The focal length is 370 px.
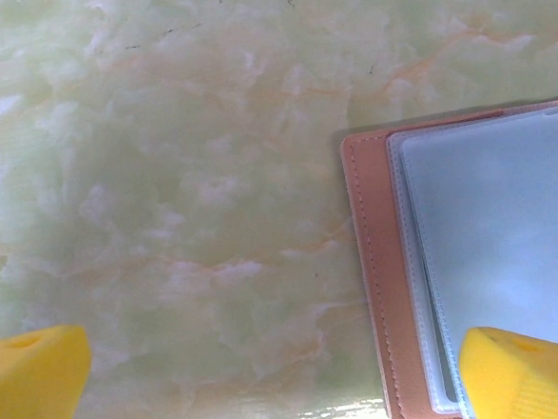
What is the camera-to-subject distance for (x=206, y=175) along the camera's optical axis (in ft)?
0.47

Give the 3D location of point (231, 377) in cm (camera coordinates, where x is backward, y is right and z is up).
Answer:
(-13.7, -1.8, -6.2)

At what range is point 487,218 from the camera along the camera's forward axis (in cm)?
13.0

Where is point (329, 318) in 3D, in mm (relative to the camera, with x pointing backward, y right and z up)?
(-137, 18, -40)

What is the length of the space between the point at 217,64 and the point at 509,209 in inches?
4.74

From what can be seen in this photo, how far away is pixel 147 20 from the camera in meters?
0.15

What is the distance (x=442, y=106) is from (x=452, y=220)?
0.144 ft

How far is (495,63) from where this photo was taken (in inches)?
5.58

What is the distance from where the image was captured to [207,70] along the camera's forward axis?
5.83 inches

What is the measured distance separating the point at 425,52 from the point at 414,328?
4.06 inches

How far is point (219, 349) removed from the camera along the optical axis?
138 millimetres

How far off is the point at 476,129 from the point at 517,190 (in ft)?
0.08

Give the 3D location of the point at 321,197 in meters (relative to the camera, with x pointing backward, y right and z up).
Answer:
(-0.141, 0.016, 0.004)

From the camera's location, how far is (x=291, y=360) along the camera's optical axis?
0.14m

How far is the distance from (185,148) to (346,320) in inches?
3.51

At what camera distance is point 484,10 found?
144 millimetres

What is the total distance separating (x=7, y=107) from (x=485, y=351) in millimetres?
189

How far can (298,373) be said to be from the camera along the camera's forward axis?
13.6 centimetres
